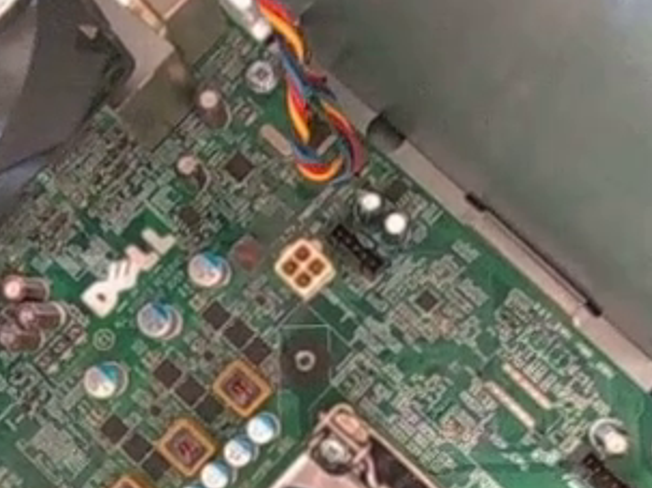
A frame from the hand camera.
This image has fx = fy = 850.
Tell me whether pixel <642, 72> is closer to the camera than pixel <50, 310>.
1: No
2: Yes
2: Yes
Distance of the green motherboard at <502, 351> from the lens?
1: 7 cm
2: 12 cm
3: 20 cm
3: 20 cm
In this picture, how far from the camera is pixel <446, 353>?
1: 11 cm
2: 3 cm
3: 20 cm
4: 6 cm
3: 20 cm
